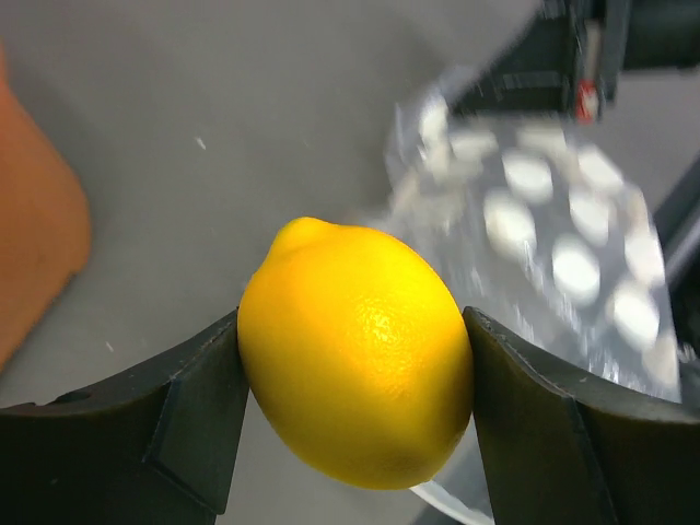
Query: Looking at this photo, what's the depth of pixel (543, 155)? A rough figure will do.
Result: That's 27 cm.
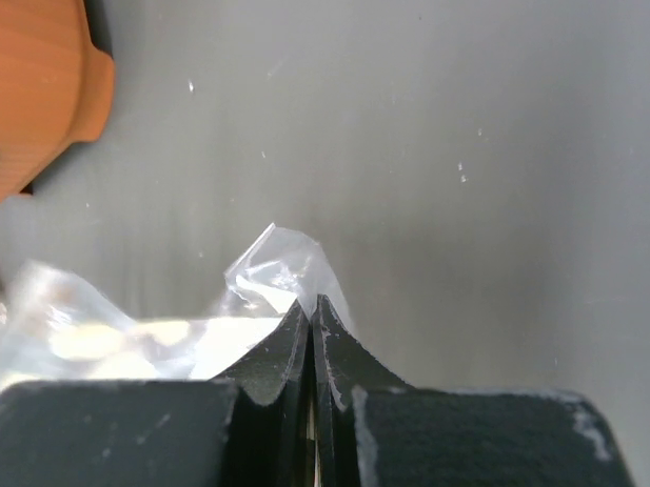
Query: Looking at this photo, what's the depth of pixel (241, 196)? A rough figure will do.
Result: That's 24 cm.
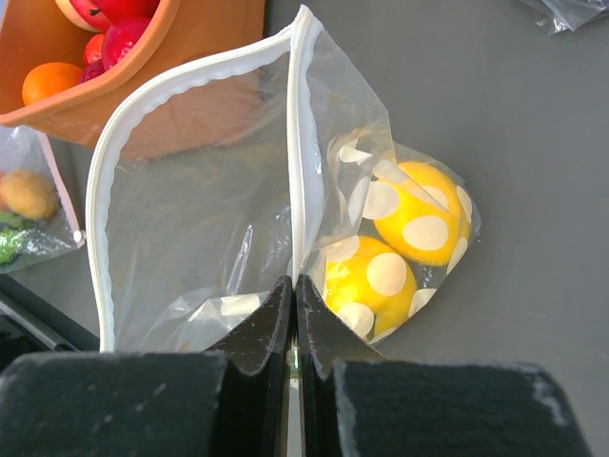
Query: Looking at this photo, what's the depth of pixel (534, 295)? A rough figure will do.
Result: That's 27 cm.
